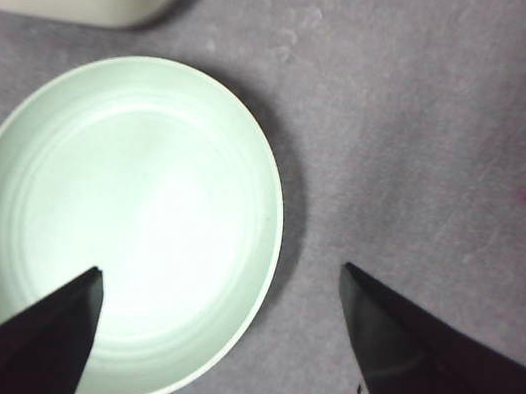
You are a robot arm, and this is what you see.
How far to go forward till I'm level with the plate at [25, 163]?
17.4 centimeters
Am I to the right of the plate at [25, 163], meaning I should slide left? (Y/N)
Y
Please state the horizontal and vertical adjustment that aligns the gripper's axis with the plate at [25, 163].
left 12.9 centimeters; down 3.0 centimeters
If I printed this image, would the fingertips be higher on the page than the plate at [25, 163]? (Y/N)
N
